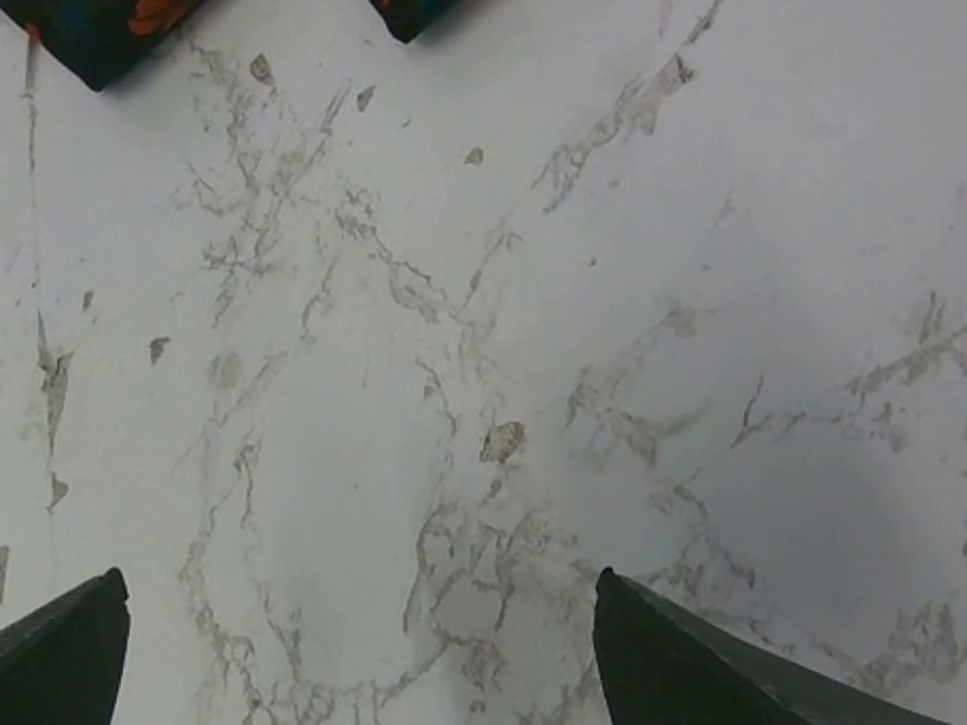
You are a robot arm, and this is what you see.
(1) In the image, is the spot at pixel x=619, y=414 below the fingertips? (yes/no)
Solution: No.
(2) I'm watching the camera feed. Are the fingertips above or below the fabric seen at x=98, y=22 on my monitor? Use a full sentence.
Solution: In the 2D image, the fingertips are below the fabric seen at x=98, y=22.
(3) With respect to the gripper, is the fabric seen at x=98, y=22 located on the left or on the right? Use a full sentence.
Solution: The side of the gripper that the fabric seen at x=98, y=22 is on is the left.
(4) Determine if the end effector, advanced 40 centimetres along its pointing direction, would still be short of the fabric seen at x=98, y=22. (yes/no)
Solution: no
